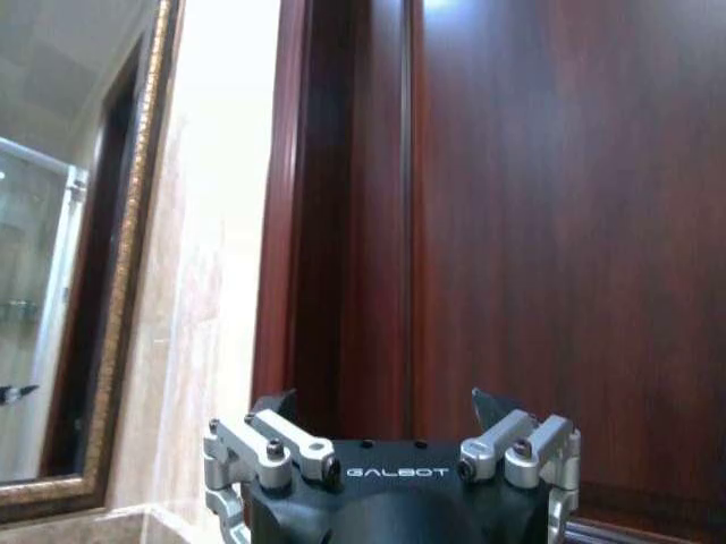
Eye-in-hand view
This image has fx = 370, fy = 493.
I'd like the distance from the camera to the spot at (193, 175). Give it in meters.

0.889

In terms of distance to the camera, which is greater: the spot at (491, 340) or the spot at (209, 396)?

spot at (209, 396)

If you measured from the camera, would the spot at (674, 271) or the spot at (407, 210) be closer?

spot at (674, 271)

Is the camera more than 0.7 metres away from the spot at (622, 42)?

No

What depth does the camera see the spot at (454, 400) at in meters?

0.436

